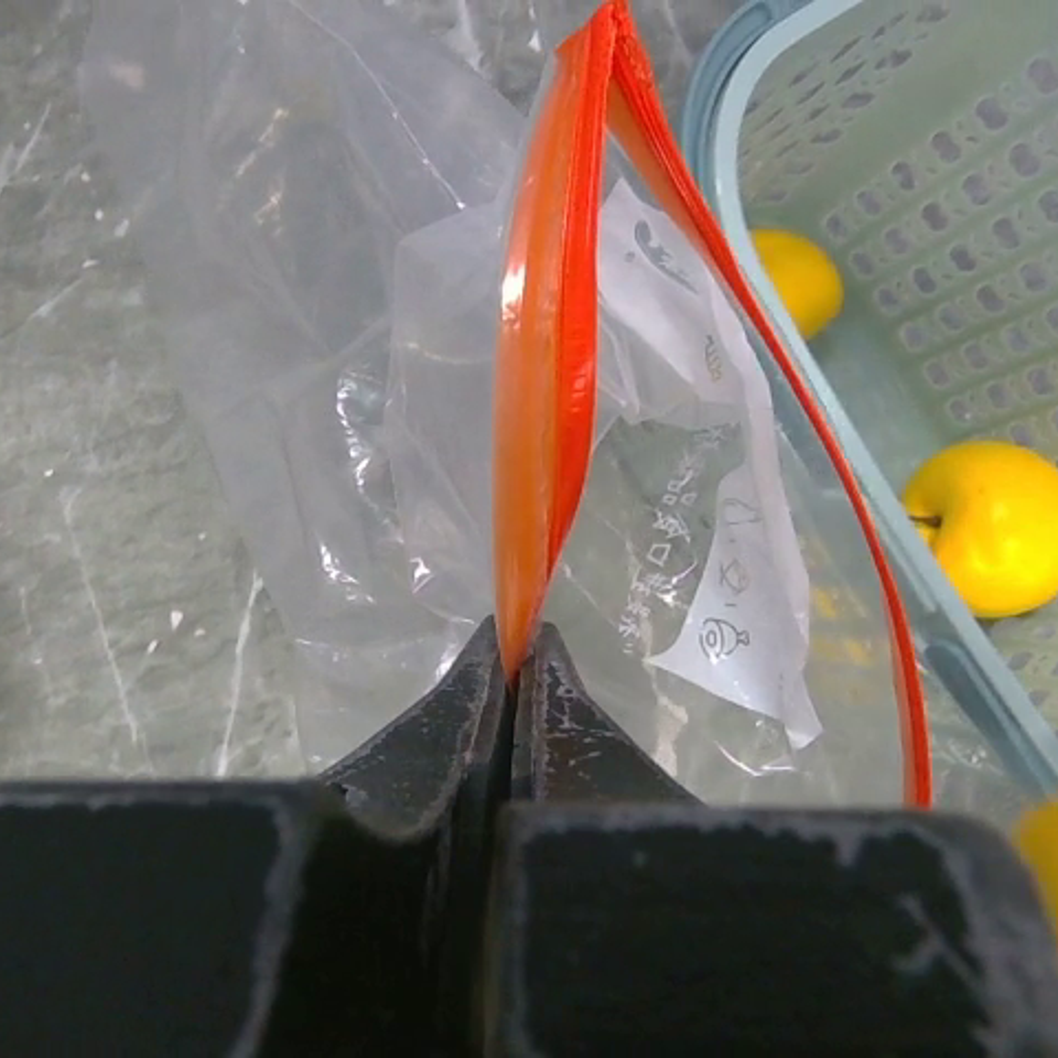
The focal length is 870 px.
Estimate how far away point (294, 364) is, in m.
0.35
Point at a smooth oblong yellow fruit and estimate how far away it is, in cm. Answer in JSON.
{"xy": [999, 516], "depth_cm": 37.6}
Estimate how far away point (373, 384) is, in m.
0.35
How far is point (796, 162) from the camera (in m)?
0.37
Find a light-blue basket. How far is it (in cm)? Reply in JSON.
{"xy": [990, 159], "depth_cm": 34.1}
